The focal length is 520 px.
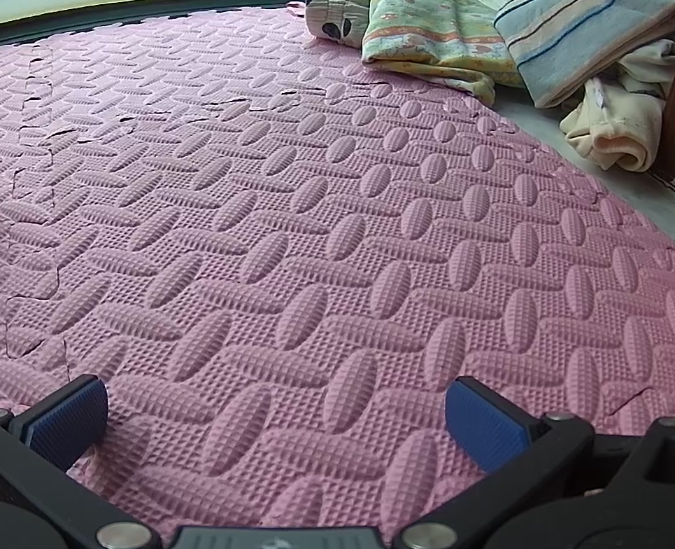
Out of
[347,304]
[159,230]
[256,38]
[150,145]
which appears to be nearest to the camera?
[347,304]

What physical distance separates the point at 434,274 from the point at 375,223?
40mm

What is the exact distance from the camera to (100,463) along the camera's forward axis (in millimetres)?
131

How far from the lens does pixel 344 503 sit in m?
0.133

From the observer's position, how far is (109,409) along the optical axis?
0.146 m

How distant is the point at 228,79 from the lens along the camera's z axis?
1.180ft

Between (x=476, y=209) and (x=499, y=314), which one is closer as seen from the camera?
(x=499, y=314)

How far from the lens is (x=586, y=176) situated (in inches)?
11.56

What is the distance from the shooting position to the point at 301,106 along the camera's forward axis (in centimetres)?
32.7

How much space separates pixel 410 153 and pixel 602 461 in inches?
9.02

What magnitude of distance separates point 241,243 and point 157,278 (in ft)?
0.126

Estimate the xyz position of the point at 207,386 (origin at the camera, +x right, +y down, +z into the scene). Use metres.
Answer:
(-0.040, 0.035, 0.157)

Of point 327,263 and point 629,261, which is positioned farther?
point 629,261

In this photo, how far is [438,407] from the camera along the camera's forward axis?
0.520 ft

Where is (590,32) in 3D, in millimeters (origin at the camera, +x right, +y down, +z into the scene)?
(196, -177, 328)

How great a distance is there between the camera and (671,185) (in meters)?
0.308

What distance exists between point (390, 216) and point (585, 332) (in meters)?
0.102

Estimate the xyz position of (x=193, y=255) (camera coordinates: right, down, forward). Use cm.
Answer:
(-5.8, -0.8, 20.4)

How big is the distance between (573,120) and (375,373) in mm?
279

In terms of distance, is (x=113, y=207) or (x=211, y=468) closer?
(x=211, y=468)

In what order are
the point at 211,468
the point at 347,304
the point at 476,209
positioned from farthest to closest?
the point at 476,209 > the point at 347,304 > the point at 211,468

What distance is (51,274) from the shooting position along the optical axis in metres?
0.188
